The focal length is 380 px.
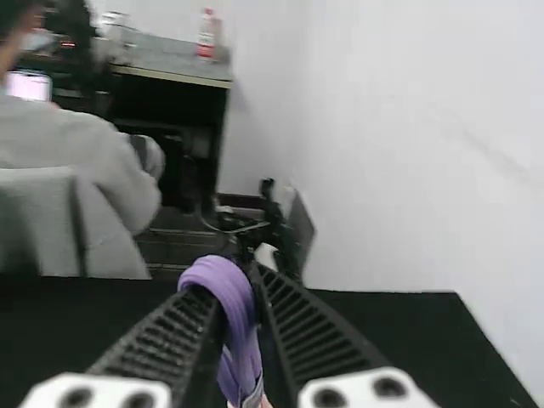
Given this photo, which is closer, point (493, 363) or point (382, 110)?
point (493, 363)

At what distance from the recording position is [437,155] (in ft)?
2.35

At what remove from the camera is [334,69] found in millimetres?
1257

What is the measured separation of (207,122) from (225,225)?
51.0 centimetres

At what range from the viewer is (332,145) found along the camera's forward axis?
1.23m

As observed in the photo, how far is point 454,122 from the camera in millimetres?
677

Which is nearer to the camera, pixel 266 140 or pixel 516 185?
pixel 516 185

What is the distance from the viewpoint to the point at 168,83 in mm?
1724

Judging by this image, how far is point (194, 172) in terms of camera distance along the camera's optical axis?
200.3 cm

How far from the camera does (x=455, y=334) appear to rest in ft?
1.81

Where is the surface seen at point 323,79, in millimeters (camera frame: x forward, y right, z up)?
(1354, 202, 423)

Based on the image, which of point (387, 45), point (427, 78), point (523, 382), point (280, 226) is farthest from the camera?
point (280, 226)

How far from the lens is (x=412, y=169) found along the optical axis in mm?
786

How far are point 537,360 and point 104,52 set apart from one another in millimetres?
1287

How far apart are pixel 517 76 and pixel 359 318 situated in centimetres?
41.3

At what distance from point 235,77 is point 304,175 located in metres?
0.51

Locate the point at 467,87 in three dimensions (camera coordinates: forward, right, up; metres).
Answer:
(0.652, 0.340, 0.189)

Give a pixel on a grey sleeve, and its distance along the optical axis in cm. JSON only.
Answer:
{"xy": [104, 230], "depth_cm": 53.5}
